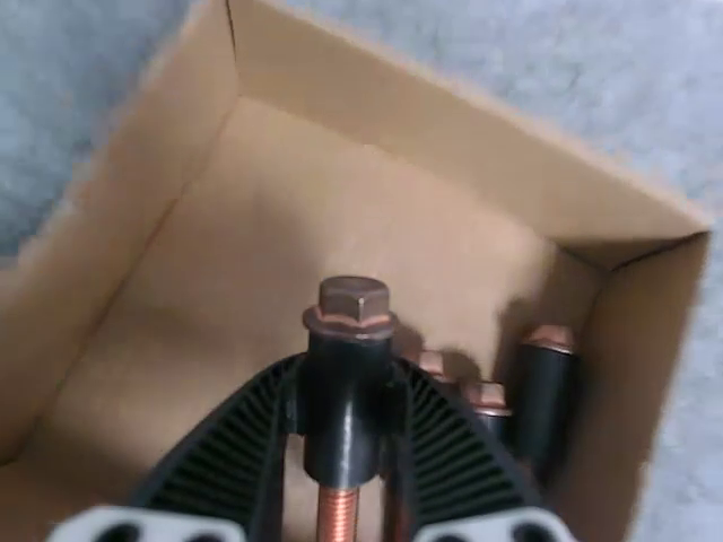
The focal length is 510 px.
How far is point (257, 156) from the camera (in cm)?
18.5
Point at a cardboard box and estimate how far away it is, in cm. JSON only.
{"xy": [452, 125], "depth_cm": 15.4}
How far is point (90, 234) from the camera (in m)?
0.133
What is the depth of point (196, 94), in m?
0.154
